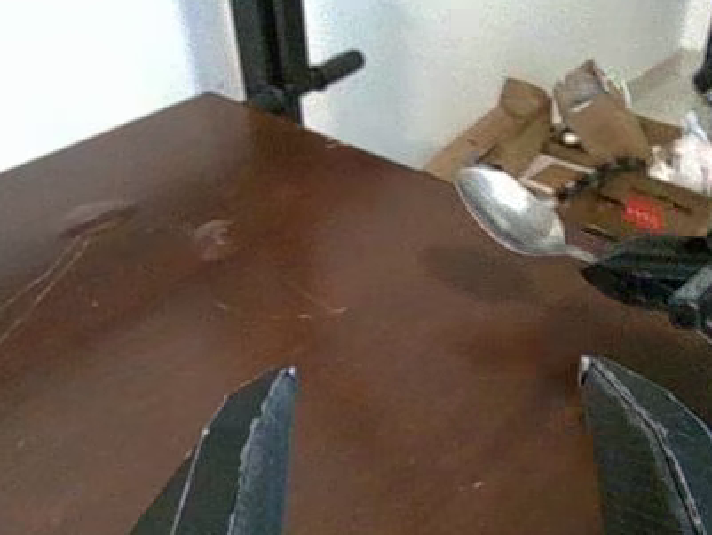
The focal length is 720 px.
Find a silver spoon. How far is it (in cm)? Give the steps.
Pixel: (526, 223)
Edge pixels: (507, 248), (537, 198)
Size in pixels = √((537 − 507)² + (248 − 198)²) = 58 px
Actual size ≈ 2.8 cm
Distance from the camera = focal length × actual size / size in pixels = 720 × 2.8 / 58 = 34.8 cm
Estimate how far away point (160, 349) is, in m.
0.341
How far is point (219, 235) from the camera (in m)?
0.425
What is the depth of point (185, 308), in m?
0.368
